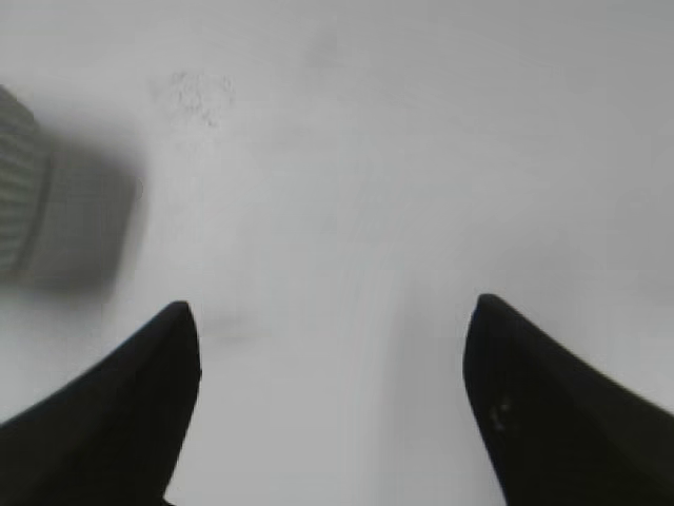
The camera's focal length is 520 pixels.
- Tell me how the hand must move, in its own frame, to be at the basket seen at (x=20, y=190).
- You'd move 19.6cm left, 3.9cm down and 22.0cm forward.
